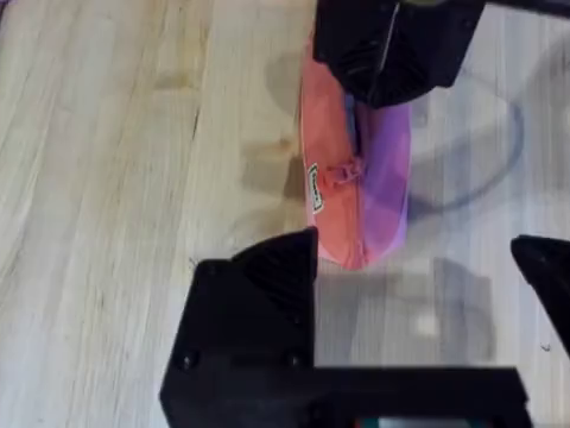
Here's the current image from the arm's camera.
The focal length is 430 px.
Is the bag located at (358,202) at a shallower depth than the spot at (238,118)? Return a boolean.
True
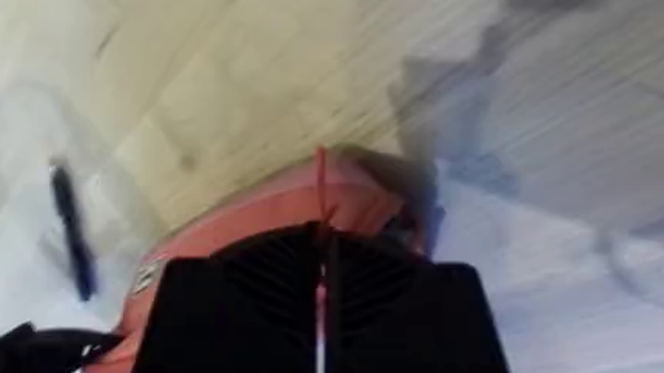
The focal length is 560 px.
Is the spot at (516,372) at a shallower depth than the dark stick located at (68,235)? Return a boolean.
True
